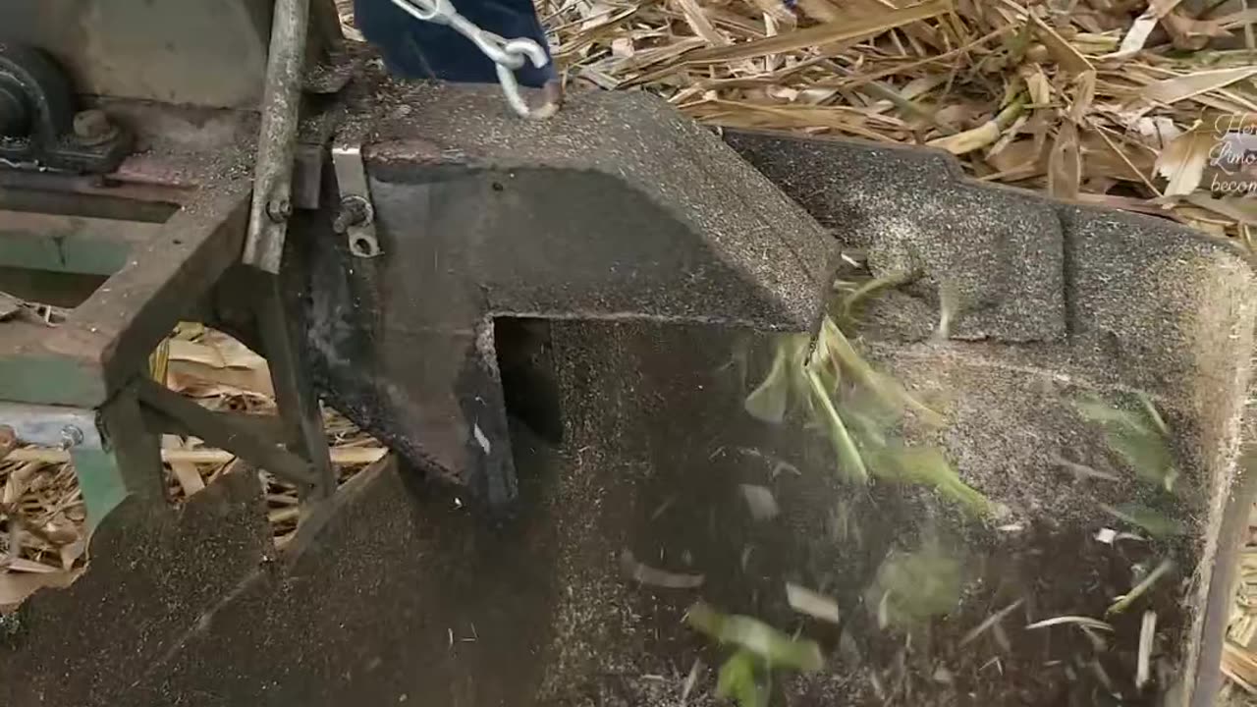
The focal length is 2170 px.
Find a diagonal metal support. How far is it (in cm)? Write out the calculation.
Location: (224, 433)
Endpoints: (135, 386), (314, 481)
Span in the image = √((314 - 135)² + (481 - 386)²) = 203 px
Actual span ≈ 13.1 cm
Distance = focal length · actual span / span in the image = 2170 · 13.1 / 203 = 140.0 cm
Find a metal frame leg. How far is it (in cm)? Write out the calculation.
Location: (295, 385)
Endpoints: (264, 274), (322, 498)
Span in the image = √((322 - 264)² + (498 - 274)²) = 231 px
Actual span ≈ 15.8 cm
Distance = focal length · actual span / span in the image = 2170 · 15.8 / 231 = 148.4 cm
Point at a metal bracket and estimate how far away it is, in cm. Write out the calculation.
Location: (355, 201)
Endpoints: (344, 142), (364, 256)
Span in the image = √((364 - 344)² + (256 - 142)²) = 116 px
Actual span ≈ 7.6 cm
Distance = focal length · actual span / span in the image = 2170 · 7.6 / 116 = 142.2 cm
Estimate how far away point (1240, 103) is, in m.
2.180
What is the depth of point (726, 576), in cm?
191.4
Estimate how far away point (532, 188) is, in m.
1.380
